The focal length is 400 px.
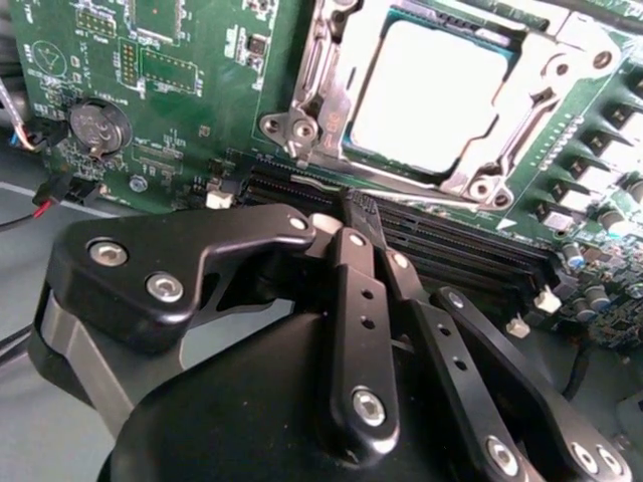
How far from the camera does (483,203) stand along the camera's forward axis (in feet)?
0.51

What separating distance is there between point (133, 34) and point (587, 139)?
0.528ft

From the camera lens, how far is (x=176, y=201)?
17.9 cm

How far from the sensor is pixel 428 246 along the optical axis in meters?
0.17

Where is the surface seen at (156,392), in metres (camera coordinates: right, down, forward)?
(-0.026, 0.024, 0.061)

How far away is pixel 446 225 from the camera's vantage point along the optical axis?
0.540ft

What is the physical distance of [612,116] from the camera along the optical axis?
13.1 cm

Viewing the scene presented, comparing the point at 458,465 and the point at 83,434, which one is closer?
the point at 458,465

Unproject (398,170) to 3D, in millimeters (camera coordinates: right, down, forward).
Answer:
(30, -26, 151)

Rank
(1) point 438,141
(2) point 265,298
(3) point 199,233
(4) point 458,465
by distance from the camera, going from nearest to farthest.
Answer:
(4) point 458,465 < (3) point 199,233 < (2) point 265,298 < (1) point 438,141

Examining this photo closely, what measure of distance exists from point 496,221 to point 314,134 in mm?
84

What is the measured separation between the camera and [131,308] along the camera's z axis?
0.07m

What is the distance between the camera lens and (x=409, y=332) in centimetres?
9.7

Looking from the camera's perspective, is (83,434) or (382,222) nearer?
(83,434)

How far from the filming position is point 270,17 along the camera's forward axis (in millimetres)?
125

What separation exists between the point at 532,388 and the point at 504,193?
0.274 feet

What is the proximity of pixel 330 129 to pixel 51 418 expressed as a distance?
12.7 centimetres

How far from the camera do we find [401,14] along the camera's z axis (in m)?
0.12

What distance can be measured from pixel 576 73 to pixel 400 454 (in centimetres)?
12.1

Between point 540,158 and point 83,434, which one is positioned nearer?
point 83,434

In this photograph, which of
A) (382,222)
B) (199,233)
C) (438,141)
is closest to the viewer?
(199,233)

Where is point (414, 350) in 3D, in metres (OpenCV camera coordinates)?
(0.022, 0.026, 0.093)

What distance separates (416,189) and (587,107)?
62mm
